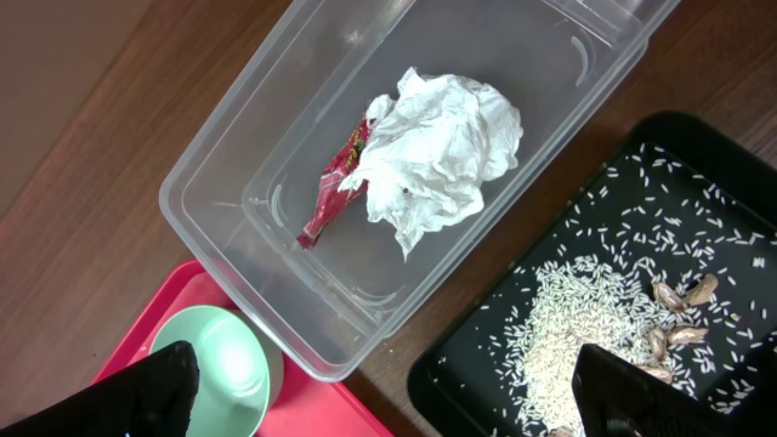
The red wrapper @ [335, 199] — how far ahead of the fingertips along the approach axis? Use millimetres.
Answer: 233 mm from the fingertips.
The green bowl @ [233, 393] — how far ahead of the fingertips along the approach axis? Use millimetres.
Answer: 178 mm from the fingertips.
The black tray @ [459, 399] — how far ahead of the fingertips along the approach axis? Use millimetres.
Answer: 153 mm from the fingertips.
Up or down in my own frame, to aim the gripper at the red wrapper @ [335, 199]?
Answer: You'd move down.
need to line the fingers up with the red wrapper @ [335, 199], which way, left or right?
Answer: It's left for the red wrapper @ [335, 199].
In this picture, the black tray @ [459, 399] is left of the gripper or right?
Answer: Right for the black tray @ [459, 399].
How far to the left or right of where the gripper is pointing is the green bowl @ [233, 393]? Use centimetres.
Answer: 13.5 cm left or so.
